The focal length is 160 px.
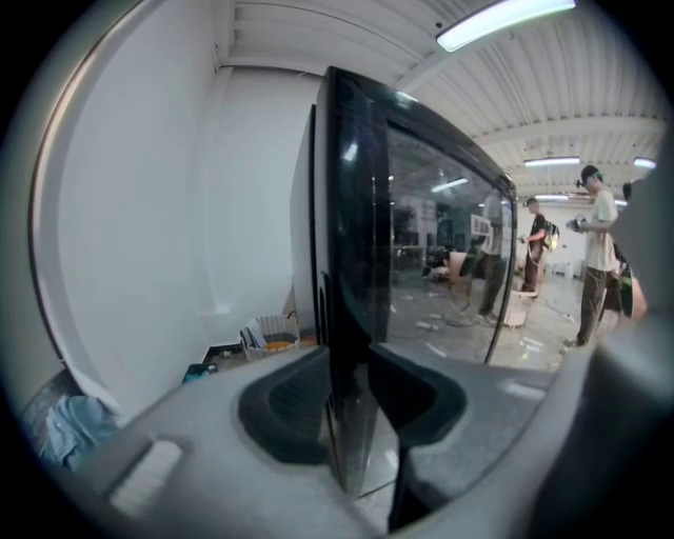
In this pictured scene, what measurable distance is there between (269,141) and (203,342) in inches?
71.55

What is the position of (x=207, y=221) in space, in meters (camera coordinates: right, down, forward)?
(-1.053, -0.360, 0.999)

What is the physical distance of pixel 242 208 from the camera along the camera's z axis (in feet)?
3.676

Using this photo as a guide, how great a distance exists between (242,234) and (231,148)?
0.752 meters

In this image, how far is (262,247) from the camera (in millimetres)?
1223

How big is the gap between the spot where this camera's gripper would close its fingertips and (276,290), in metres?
1.332

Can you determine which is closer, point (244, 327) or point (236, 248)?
point (244, 327)

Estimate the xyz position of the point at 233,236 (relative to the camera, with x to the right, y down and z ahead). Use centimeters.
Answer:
(-87.1, -24.9, 110.8)

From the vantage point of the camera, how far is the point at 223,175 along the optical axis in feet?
3.291

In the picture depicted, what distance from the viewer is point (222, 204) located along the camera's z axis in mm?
1041

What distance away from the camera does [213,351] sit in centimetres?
101.2

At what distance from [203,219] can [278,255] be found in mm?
676

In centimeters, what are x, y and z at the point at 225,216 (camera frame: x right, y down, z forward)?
(-92.9, -40.8, 106.6)

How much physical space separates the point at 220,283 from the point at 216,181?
2.709 ft

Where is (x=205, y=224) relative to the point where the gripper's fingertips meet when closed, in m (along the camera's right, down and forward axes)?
(-1.073, -0.387, 0.882)

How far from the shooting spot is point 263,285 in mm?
1253

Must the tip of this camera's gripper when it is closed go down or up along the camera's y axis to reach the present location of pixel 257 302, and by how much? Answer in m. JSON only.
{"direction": "down", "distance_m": 0.244}

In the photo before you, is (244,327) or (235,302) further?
(235,302)

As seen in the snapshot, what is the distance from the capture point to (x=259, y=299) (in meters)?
1.242

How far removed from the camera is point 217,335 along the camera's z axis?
107.9cm

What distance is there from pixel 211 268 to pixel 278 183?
2.919ft

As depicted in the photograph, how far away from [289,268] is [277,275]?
11.2 cm

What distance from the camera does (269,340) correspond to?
3.342 feet
